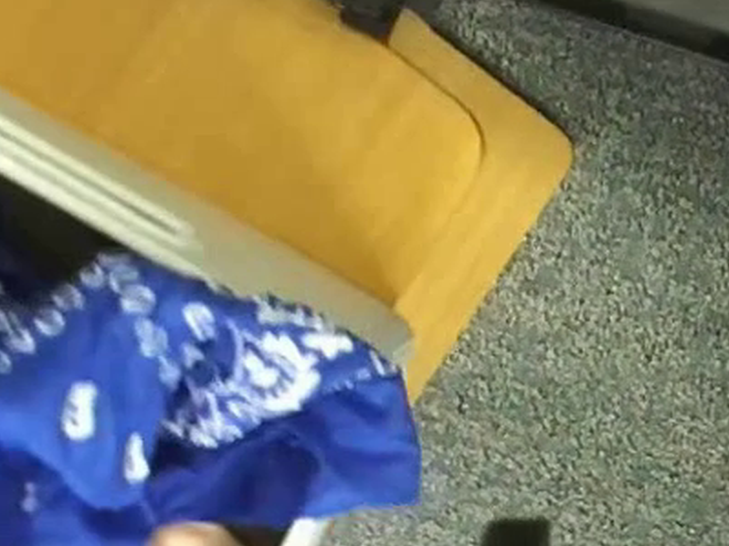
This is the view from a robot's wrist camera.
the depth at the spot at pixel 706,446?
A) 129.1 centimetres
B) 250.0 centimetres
A)
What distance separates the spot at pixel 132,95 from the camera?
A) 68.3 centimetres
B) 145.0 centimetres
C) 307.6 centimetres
A)
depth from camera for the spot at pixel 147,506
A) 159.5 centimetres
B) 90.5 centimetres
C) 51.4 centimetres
C)
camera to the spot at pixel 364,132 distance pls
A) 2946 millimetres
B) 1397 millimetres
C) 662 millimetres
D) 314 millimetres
C)
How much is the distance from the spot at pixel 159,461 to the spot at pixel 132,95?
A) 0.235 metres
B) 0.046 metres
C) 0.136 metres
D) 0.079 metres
A)
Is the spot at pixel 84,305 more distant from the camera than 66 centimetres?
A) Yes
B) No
B)
